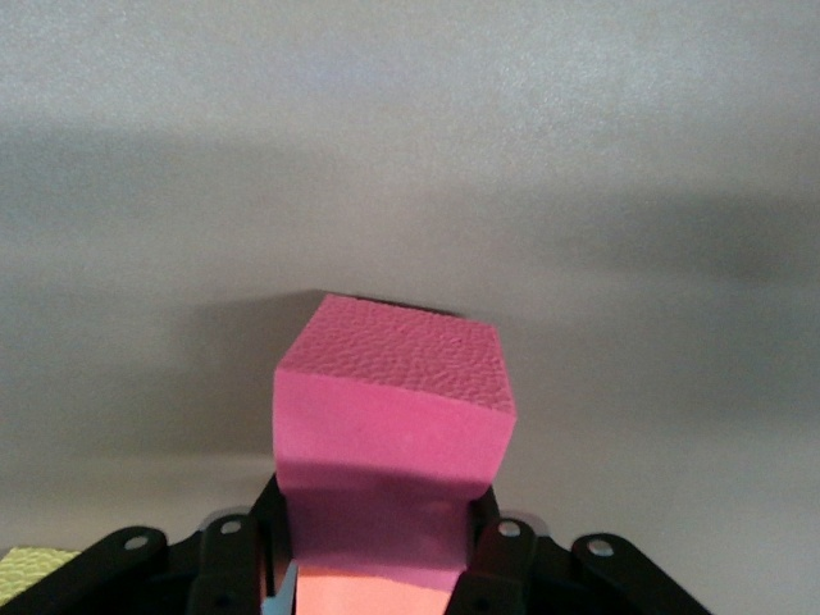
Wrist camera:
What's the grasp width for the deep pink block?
Around 57 millimeters, I'd say.

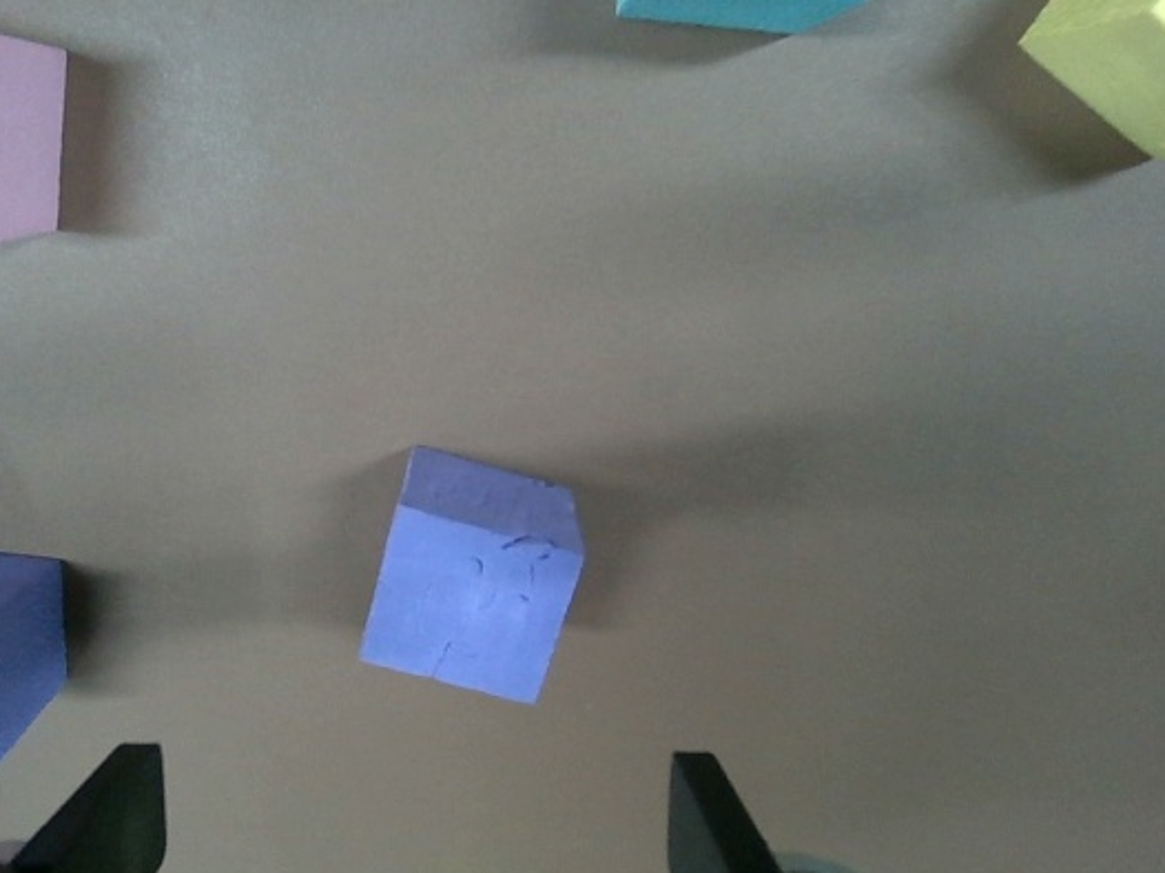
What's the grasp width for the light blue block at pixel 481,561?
Around 61 millimeters, I'd say.

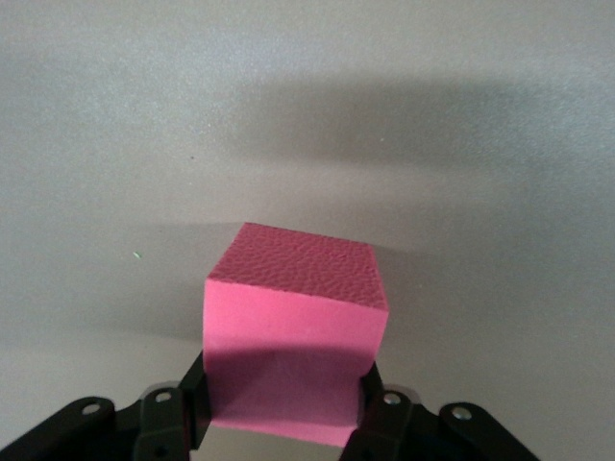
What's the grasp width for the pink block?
Around 60 millimeters, I'd say.

